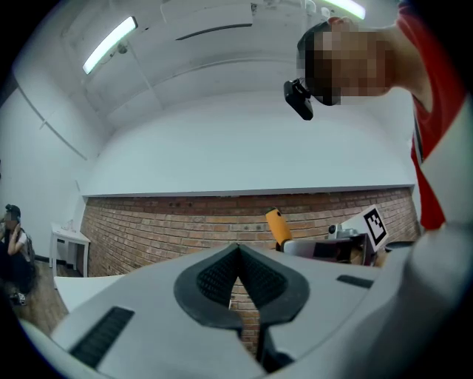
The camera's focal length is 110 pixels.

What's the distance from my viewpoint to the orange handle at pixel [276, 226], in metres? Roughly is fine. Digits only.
0.16
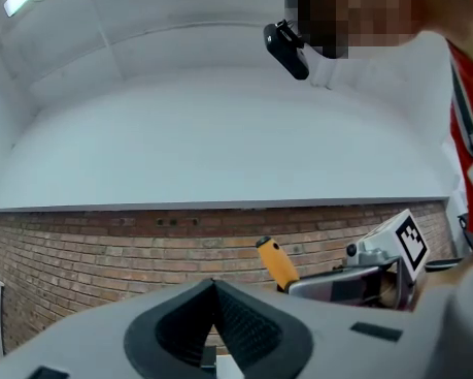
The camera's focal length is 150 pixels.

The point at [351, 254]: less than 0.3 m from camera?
Yes
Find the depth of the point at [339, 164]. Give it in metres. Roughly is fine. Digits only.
0.96
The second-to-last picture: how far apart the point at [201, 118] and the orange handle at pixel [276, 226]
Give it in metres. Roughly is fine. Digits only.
1.46
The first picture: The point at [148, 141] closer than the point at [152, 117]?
Yes
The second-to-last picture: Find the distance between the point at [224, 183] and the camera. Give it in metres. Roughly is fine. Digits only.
0.76
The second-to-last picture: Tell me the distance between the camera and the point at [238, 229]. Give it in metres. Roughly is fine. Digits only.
0.75
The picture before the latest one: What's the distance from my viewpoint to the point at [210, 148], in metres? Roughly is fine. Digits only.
0.93
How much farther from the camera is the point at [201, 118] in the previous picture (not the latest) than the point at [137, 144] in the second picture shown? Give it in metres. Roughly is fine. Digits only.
0.33
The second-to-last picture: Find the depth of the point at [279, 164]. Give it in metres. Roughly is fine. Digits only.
0.77
